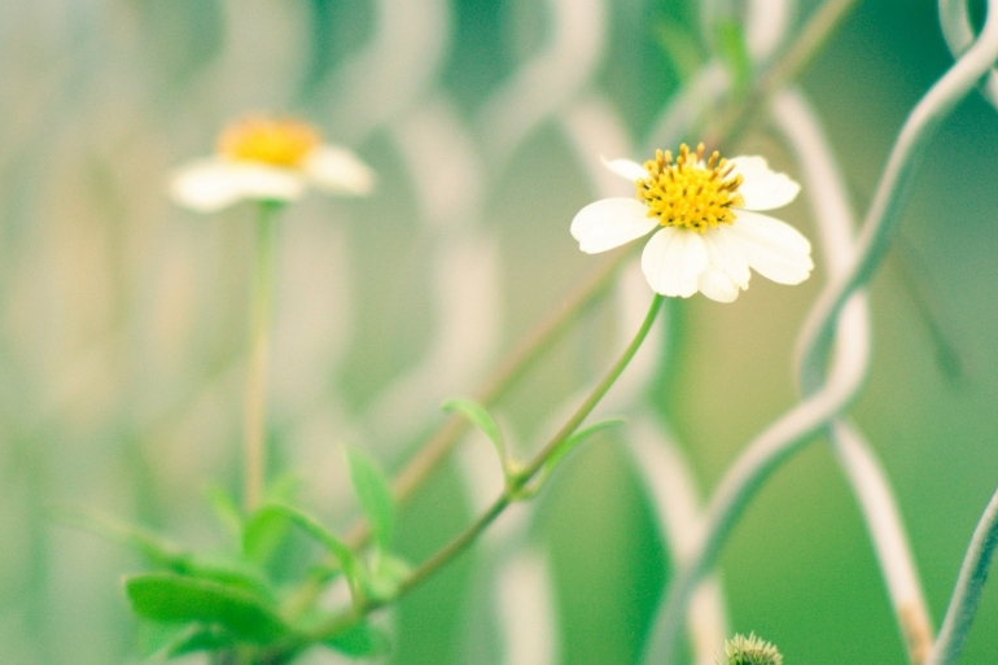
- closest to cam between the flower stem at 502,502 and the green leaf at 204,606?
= flower stem
